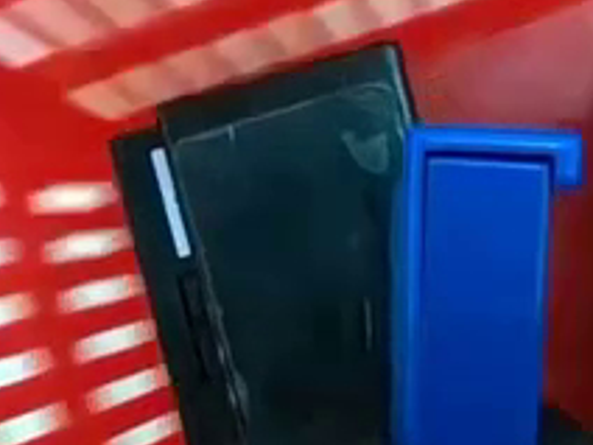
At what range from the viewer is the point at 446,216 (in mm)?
79

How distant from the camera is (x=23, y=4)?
0.328 ft

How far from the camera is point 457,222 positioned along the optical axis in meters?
0.079

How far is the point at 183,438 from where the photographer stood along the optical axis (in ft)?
0.468

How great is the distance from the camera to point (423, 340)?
3.12 inches

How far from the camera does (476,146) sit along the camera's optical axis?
7.9 centimetres

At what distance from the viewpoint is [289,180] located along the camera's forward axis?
0.123 m

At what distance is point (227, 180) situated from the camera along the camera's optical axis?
0.125 metres

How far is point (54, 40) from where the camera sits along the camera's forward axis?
11.0 centimetres

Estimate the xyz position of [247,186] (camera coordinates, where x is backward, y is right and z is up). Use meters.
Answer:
(-0.124, -0.006, 0.005)
